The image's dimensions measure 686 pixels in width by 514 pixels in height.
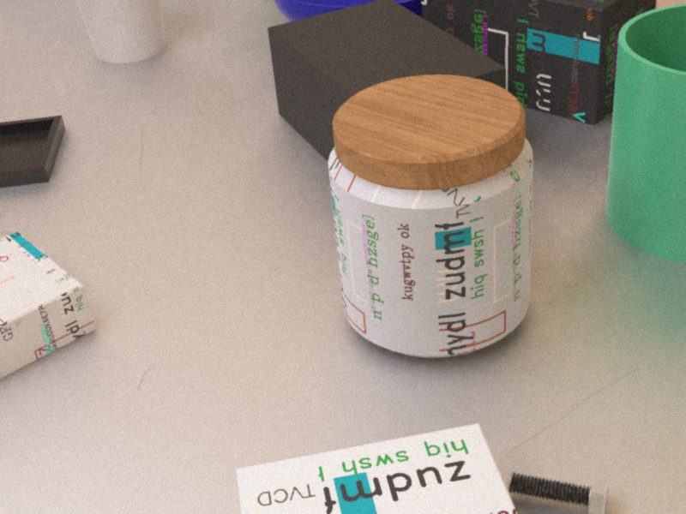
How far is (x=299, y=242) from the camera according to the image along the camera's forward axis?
1.679ft

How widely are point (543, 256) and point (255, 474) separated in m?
0.206

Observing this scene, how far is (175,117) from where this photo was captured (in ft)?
2.131

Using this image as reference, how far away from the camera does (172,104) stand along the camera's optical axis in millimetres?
667

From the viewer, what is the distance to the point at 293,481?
0.335m

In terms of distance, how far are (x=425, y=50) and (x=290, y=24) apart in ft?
0.320

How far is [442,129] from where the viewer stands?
0.387 m

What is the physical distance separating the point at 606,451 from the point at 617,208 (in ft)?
0.506

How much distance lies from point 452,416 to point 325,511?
9.0cm

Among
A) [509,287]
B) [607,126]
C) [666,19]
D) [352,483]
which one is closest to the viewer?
[352,483]

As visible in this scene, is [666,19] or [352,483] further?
[666,19]

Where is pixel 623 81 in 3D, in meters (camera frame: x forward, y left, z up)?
(0.454, -0.129, 0.080)

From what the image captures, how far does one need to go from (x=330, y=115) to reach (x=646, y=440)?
0.260m

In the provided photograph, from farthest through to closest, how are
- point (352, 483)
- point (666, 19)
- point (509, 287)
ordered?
point (666, 19) > point (509, 287) > point (352, 483)

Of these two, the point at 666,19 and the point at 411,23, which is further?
the point at 411,23

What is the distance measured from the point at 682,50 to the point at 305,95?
209mm

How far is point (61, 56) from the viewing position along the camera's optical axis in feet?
2.485

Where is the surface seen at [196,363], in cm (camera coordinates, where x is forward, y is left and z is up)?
(43.7, 6.4, -4.7)

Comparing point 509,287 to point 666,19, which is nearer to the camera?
point 509,287

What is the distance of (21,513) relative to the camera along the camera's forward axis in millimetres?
372

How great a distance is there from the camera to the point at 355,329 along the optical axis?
437 millimetres

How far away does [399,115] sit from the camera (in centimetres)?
40.1

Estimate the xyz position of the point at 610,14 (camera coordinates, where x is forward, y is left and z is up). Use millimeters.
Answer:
(558, -151, 137)
